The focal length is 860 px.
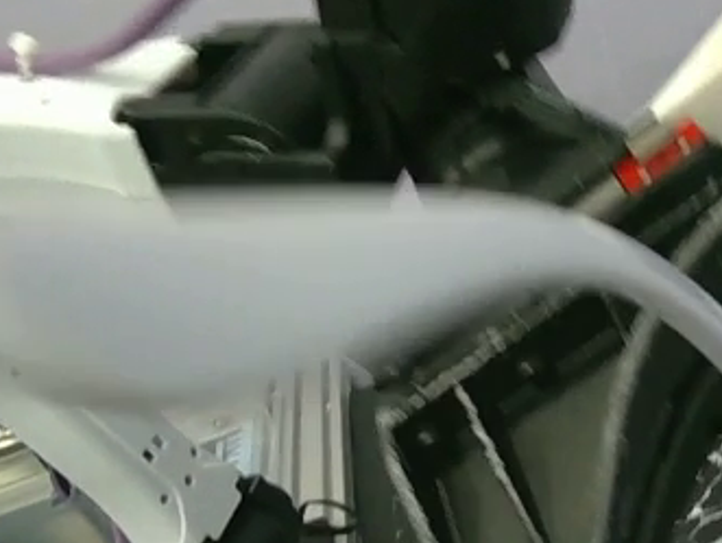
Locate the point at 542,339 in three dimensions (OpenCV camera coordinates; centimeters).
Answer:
(3.8, 1.4, 17.8)

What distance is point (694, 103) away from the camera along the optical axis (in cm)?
17.0

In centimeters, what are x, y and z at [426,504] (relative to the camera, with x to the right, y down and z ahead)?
(1.4, 5.0, 17.9)

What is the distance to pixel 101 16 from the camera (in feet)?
2.30

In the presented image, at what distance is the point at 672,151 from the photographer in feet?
0.55

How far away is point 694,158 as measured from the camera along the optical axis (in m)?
0.17

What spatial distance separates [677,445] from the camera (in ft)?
0.57

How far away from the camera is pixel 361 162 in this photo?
23.9 centimetres

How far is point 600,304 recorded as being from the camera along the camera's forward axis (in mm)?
174

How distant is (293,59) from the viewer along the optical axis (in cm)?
25.0

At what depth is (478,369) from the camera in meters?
0.18

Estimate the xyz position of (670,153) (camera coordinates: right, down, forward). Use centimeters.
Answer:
(6.2, -2.4, 16.7)
